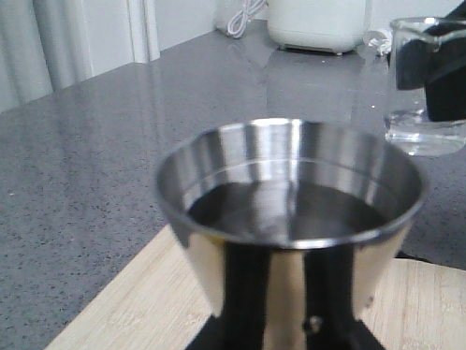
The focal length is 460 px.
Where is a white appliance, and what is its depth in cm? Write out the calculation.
Position in the image: (323, 25)
Endpoints: (268, 27), (367, 27)
Apparent size = 367 − 268 = 99 px
True size ≈ 20.8 cm
Depth = focal length × true size / apparent size = 460 × 20.8 / 99 = 96.6 cm
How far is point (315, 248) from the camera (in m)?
0.063
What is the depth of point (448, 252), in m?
0.368
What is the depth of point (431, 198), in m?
0.443
